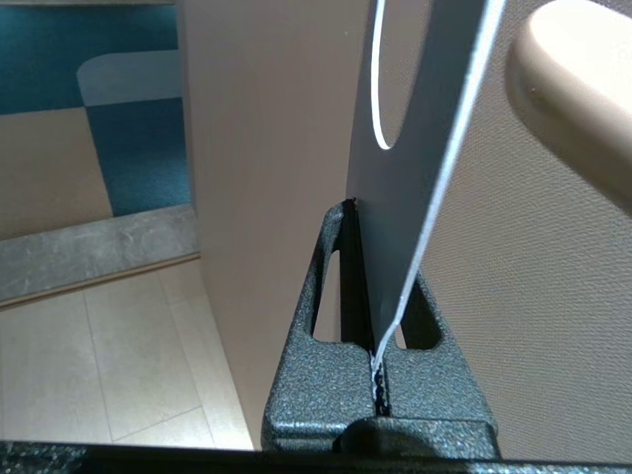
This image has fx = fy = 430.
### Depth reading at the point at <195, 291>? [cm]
122 cm

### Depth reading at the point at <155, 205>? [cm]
144 cm

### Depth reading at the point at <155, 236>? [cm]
133 cm

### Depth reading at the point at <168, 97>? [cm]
190 cm

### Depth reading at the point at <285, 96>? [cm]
38 cm

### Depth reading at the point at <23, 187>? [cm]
140 cm

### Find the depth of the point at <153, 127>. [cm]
174 cm

